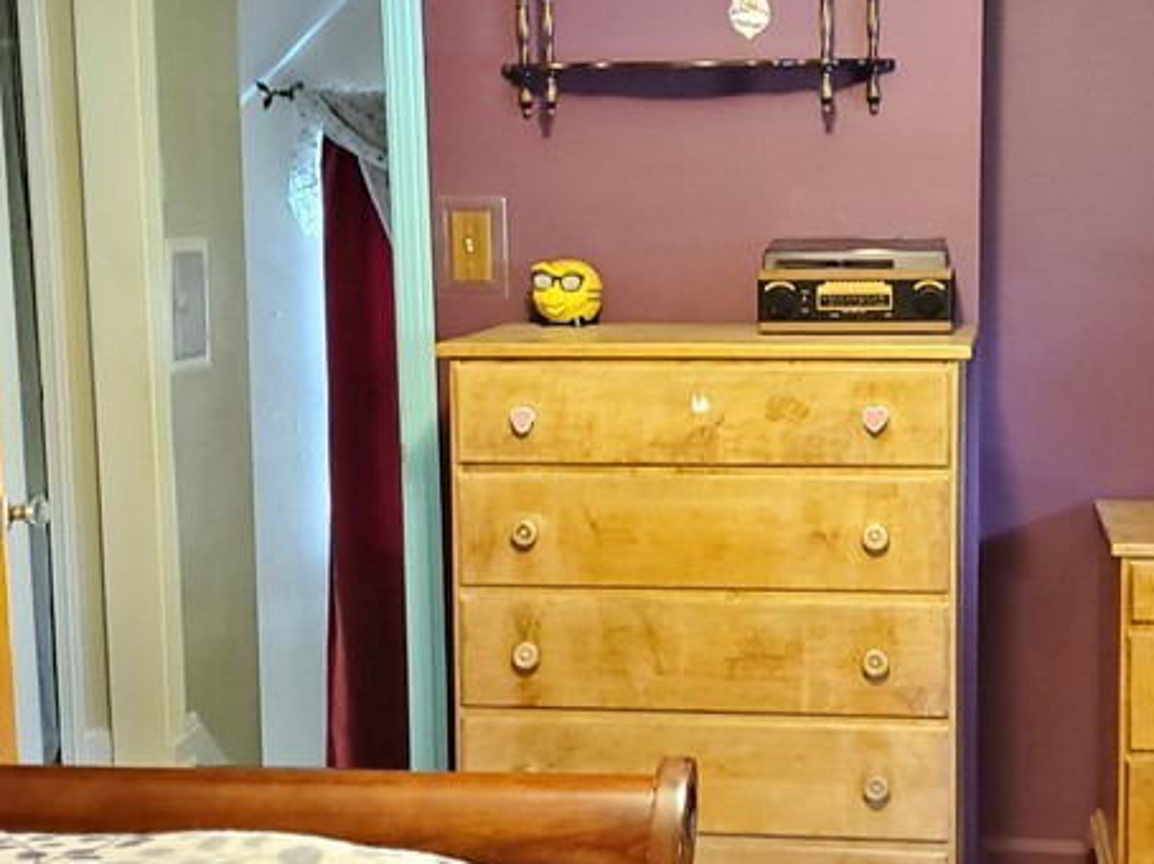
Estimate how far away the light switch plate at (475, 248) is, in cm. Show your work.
Endpoints: (475, 199), (475, 287)
Actual size ≈ 15.6 cm
Size in pixels = 287 − 199 = 88 px
Focal length ≈ 1950 px
Distance = focal length × actual size / size in pixels = 1950 × 15.6 / 88 = 345.7 cm
